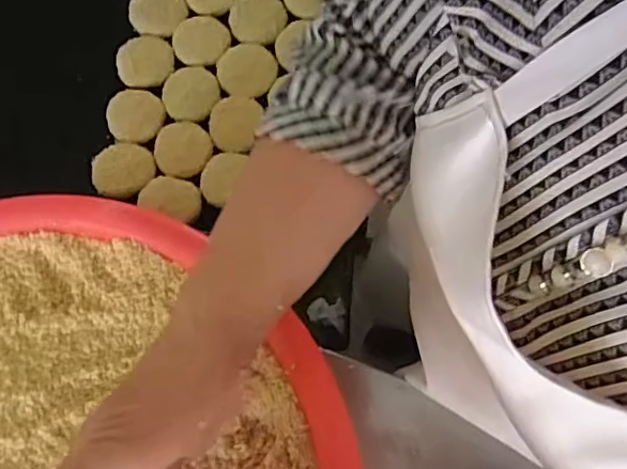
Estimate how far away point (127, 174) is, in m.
0.566
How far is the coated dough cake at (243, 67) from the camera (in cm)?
59.1
